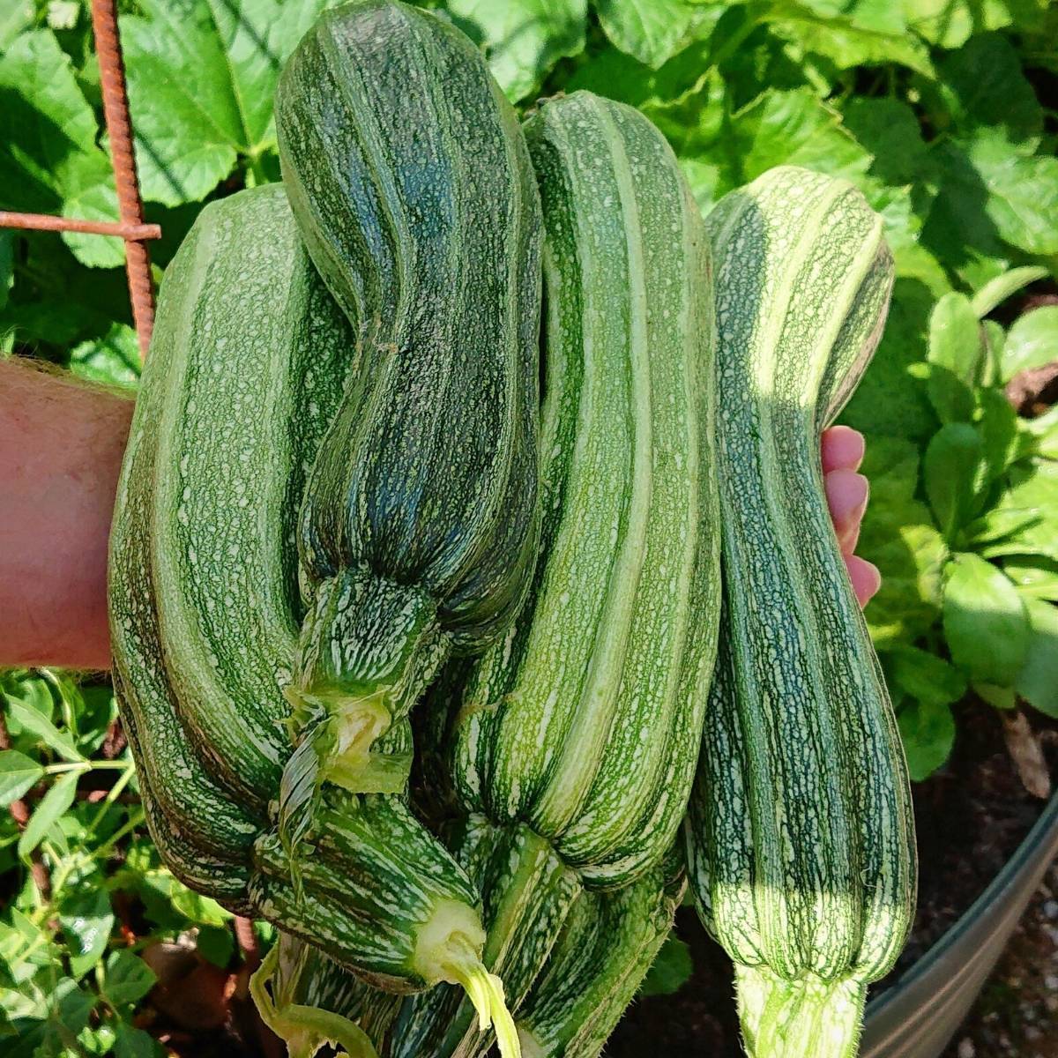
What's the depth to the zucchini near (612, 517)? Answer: 43.0cm.
